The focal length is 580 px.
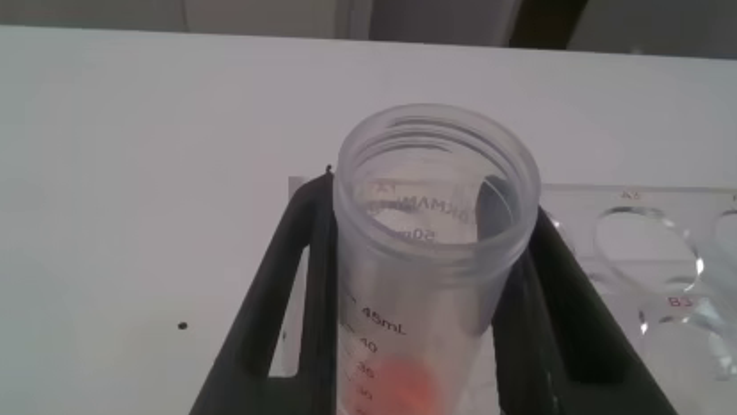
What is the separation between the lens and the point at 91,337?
18.7 centimetres

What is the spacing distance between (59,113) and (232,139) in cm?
7.6

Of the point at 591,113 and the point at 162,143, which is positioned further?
the point at 591,113

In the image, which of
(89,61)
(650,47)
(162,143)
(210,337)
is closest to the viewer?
(210,337)

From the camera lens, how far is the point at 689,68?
33.3 cm

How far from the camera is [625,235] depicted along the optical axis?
0.20 m

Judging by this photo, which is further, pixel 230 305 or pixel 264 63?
pixel 264 63

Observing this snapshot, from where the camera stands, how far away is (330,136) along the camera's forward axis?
0.26 meters

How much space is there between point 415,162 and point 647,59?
0.27 m

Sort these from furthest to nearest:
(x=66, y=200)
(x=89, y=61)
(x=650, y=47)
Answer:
(x=650, y=47) → (x=89, y=61) → (x=66, y=200)

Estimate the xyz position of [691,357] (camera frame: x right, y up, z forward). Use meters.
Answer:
(0.101, -0.047, 0.180)

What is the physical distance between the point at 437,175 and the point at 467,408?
9.7 cm

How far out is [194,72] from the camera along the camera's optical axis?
0.28m

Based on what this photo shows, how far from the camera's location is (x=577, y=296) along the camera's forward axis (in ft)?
0.31

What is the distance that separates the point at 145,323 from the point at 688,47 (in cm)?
150.0

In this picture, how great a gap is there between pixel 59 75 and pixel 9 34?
4.3 centimetres

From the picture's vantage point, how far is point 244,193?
9.22 inches

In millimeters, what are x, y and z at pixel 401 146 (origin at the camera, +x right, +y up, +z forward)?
(7, 12, 116)

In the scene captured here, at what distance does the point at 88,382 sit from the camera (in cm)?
17.7

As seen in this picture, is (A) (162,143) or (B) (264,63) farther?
(B) (264,63)

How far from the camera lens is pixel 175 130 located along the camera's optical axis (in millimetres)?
251

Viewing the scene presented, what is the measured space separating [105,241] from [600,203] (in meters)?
0.21

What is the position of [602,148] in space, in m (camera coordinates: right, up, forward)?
(0.113, 0.028, 0.280)
